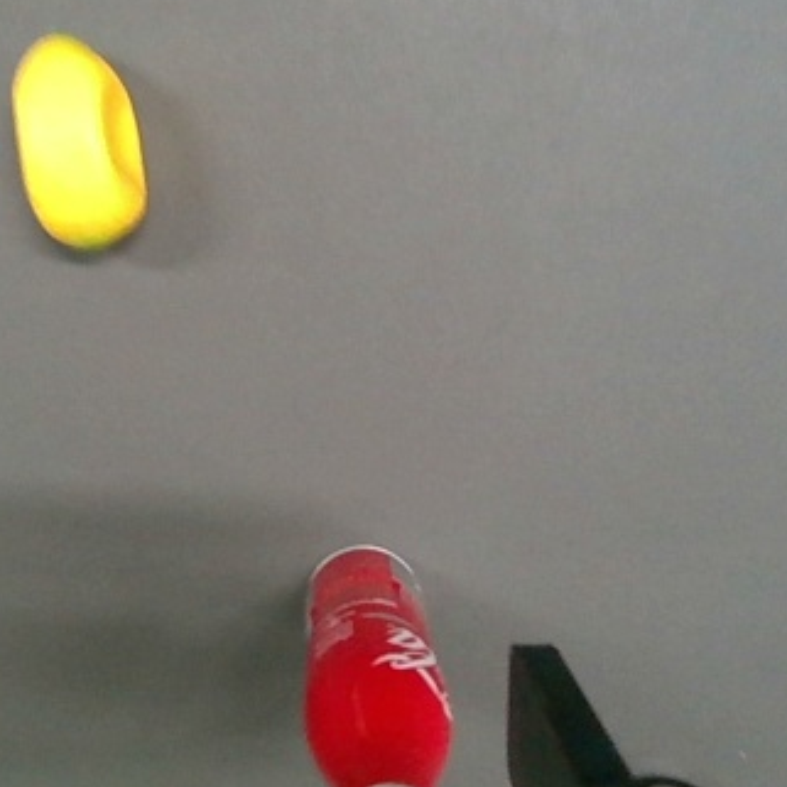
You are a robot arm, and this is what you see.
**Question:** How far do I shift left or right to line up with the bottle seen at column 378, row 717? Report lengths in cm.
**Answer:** Right: 4.0 centimeters.

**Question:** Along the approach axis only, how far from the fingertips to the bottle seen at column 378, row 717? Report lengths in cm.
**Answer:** 12.6 centimeters.

